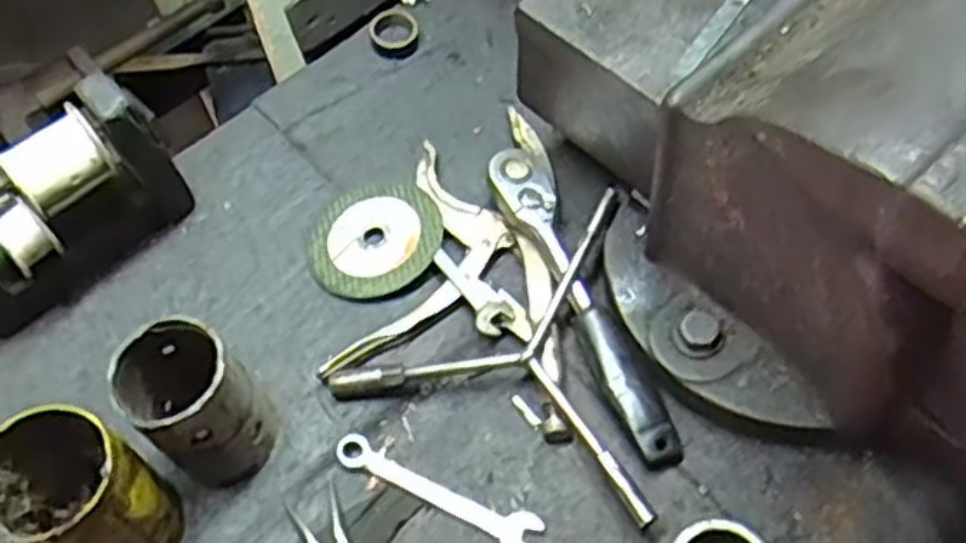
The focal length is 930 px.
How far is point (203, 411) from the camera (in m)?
0.534
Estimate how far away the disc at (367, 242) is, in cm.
68.3
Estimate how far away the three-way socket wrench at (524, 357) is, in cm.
61.9
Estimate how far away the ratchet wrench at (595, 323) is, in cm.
63.9
